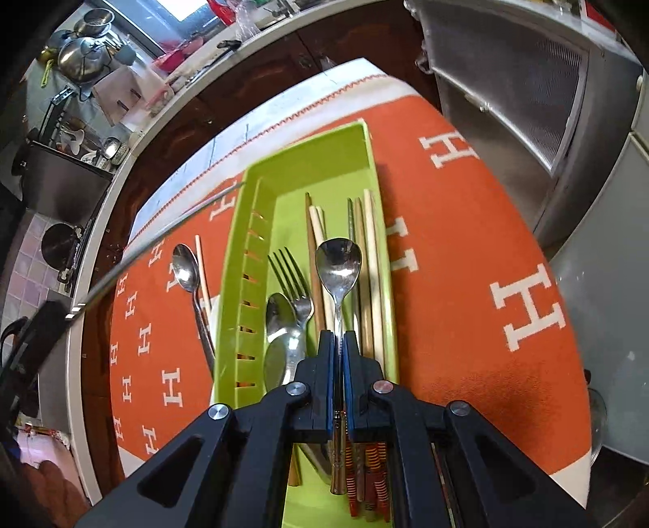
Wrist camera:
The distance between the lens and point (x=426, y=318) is 15 cm.
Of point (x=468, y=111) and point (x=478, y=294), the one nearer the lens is point (x=478, y=294).
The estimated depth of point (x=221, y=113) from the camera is 63 cm.
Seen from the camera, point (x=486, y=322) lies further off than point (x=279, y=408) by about 6 cm.
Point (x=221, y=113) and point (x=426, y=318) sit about 86 cm from each other.
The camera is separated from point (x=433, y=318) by 14 cm.
